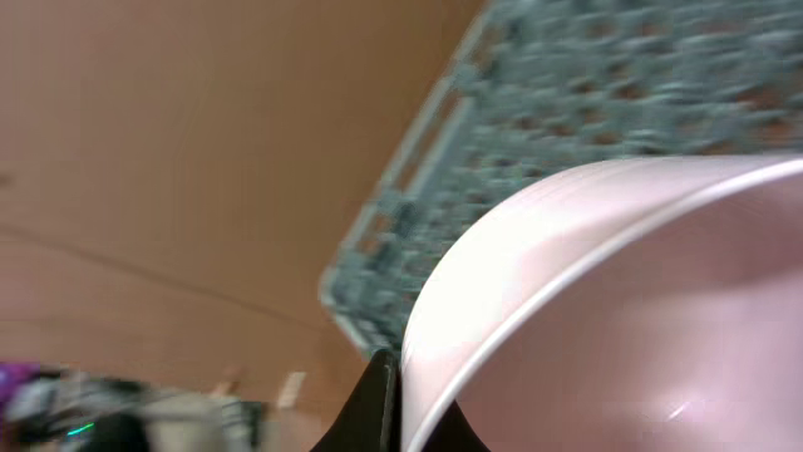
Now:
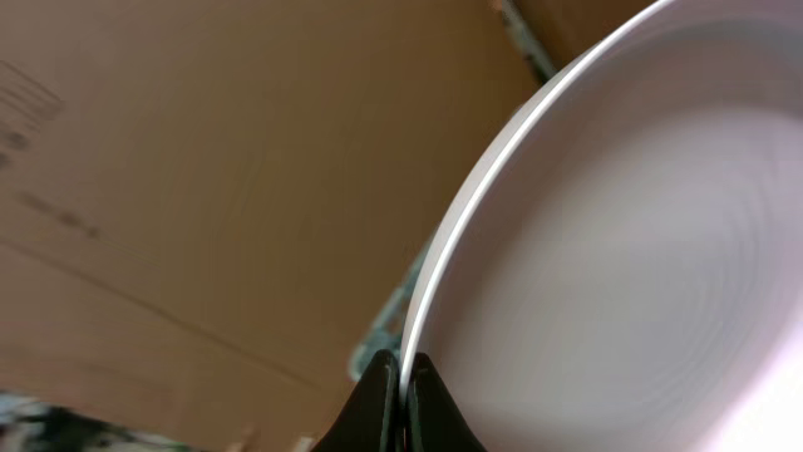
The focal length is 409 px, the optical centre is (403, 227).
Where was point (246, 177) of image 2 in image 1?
[171, 102]
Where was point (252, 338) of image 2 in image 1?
[218, 279]
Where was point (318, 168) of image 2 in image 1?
[257, 85]
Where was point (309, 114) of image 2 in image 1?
[233, 19]
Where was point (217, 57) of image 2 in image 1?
out of view
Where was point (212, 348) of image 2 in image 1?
[175, 292]
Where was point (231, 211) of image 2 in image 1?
[162, 143]
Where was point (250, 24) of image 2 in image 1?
out of view
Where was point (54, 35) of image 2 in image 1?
out of view
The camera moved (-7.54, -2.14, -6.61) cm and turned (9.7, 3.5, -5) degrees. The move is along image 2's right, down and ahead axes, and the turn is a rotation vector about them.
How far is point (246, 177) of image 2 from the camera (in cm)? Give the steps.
Same point in image 1: (171, 102)
Lens distortion: small
Corrected for the turn = (171, 102) rotated by (-9.7, -3.5, 5) degrees = (156, 151)
Shift in x = 156 - 246 = -90 px
Pixels from centre = 156 - 403 = -247 px
Depth = (focal length * move right - pixels from centre * move ahead) / shift = (409 * (-7.54) - (-247) * (-6.61)) / (-90) = (-3083.86 - 1632.67) / (-90) = -4716.53 / (-90) = 52.4 cm
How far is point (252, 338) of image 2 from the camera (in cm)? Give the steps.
Same point in image 1: (218, 279)
Lens distortion: small
Corrected for the turn = (218, 279) rotated by (-9.7, -3.5, 5) degrees = (173, 335)
Shift in x = 173 - 252 = -79 px
Pixels from centre = 173 - 403 = -230 px
Depth = (focal length * move right - pixels from centre * move ahead) / shift = (409 * (-7.54) - (-230) * (-6.61)) / (-79) = (-3083.86 - 1520.3) / (-79) = -4604.16 / (-79) = 58.3 cm
